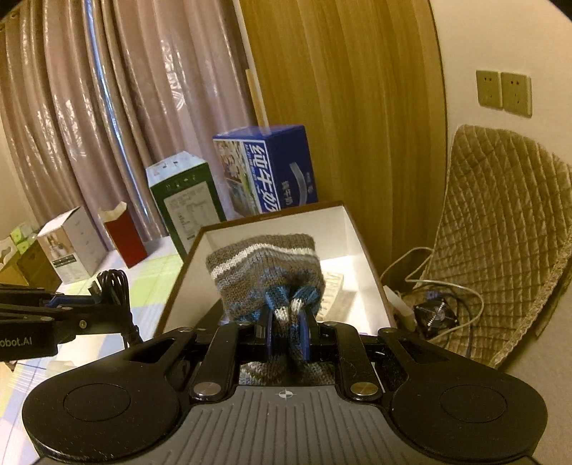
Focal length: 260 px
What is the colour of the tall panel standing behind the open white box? The tall panel is a golden brown colour.
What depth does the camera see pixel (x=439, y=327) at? 61.5cm
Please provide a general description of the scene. A dark gripper is positioned in front of an open white box, with a patterned knitted item hanging over it. Several cartons stand on the surface to the left and behind the box, in front of shiny draped curtains. To the right are a tall wooden panel, a textured quilted surface, loose cables and a pair of wall plates.
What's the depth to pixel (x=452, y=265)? 63.3cm
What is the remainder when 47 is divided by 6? The remainder is 5.
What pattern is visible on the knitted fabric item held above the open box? Wavy, zigzag-like stripes
